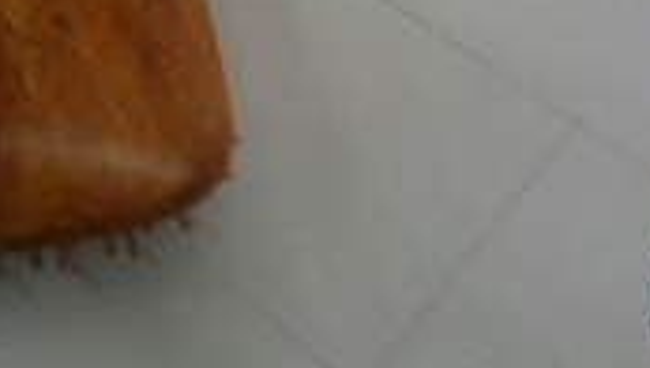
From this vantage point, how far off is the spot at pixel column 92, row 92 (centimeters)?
About 16.6 centimeters.
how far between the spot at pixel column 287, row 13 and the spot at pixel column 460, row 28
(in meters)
Best guess: 0.049 meters.
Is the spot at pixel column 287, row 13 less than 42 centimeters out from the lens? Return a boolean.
true
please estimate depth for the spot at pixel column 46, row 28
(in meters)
The depth is 0.172 meters.
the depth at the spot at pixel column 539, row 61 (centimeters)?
Roughly 23.7 centimeters.
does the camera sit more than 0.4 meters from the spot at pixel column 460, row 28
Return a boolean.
false
